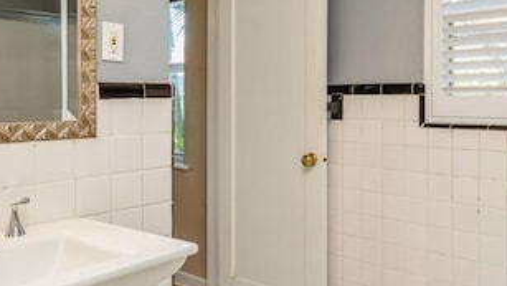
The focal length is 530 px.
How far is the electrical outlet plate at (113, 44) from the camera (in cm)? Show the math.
Opposite edges: (112, 21), (112, 62)
Real size ≈ 13.1 cm
Apparent size = 62 - 21 = 41 px
Distance = focal length * real size / apparent size = 530 * 13.1 / 41 = 169.3 cm
